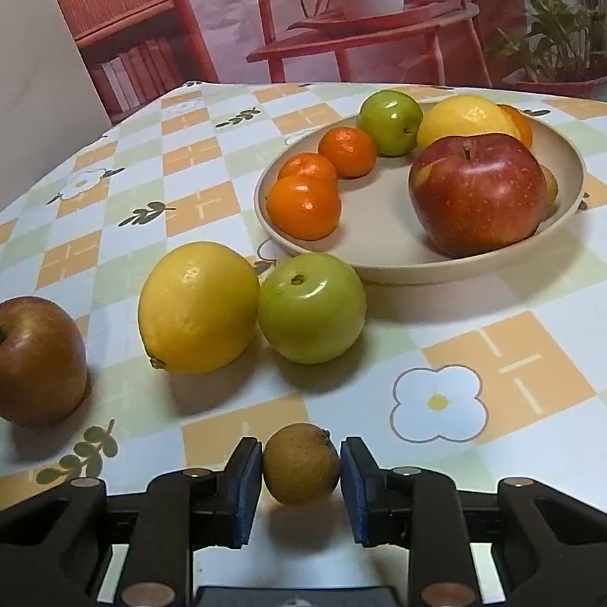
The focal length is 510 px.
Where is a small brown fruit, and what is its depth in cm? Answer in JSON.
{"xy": [301, 465], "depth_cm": 13.0}
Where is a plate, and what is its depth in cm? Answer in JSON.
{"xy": [571, 174], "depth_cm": 25.4}
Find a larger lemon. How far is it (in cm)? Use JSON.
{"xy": [198, 307], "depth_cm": 21.0}
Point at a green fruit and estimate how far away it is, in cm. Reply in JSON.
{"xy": [391, 122], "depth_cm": 31.7}
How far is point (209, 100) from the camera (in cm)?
56.8
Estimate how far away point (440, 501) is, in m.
0.085
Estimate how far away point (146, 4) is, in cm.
72.1
